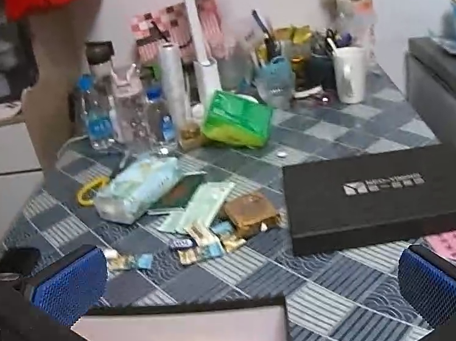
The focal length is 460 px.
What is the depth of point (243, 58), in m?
1.21
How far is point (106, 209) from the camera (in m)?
0.76
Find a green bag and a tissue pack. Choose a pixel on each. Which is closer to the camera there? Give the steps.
Green bag: pixel (234, 121), depth ≈ 92.7 cm
Tissue pack: pixel (137, 188), depth ≈ 76.3 cm
Comparison: 76.3 < 92.7
Closer to the camera: tissue pack
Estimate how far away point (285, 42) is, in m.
1.15
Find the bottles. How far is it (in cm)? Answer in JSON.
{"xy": [122, 118], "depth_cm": 101.5}
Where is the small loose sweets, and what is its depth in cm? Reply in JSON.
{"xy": [198, 251], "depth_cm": 67.0}
